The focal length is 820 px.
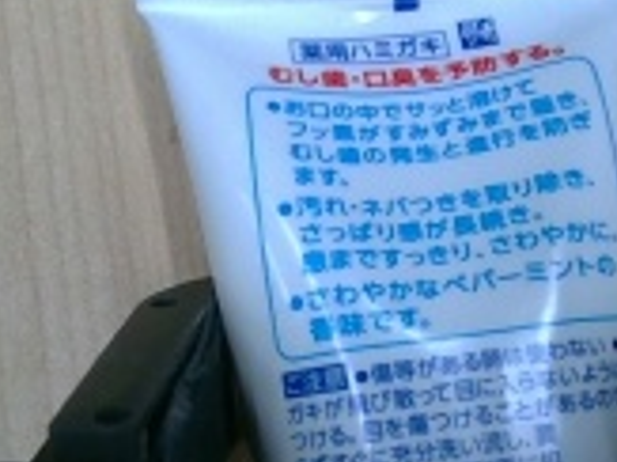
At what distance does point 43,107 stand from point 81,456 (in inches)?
2.35

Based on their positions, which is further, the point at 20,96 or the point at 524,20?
the point at 20,96

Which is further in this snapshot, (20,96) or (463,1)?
(20,96)

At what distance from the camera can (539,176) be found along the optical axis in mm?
80

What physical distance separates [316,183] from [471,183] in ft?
0.049

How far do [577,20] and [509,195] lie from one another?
0.019m

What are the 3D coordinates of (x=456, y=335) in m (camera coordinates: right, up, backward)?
(0.014, -0.010, -0.077)

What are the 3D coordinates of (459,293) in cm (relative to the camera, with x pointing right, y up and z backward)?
(1.5, -0.6, -7.8)

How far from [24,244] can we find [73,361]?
0.017 m

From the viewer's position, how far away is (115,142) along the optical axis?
11.0 centimetres

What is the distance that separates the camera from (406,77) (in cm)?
8.1

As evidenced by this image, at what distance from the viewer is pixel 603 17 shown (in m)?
0.082

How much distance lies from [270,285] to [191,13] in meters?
0.028

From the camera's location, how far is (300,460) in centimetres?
7.8

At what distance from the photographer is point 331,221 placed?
8.0cm

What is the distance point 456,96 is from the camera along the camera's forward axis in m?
0.081

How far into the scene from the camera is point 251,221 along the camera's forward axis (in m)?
0.082

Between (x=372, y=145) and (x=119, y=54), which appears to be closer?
(x=372, y=145)

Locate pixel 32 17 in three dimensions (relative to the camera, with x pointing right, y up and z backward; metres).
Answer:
(-0.036, 0.028, -0.112)

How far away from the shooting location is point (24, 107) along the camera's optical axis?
0.111 meters
